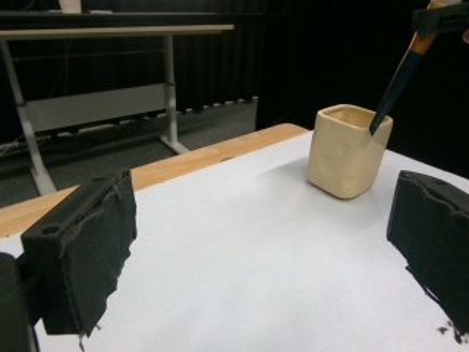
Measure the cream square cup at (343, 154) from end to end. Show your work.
Physical size ≈ 13.6 cm
Opposite edges: (331, 193), (359, 107)
Size in pixels = √((359 − 331)² + (193 − 107)²) = 90 px
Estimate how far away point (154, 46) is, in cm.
211.1
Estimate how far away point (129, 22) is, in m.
1.052
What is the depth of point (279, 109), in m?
1.614
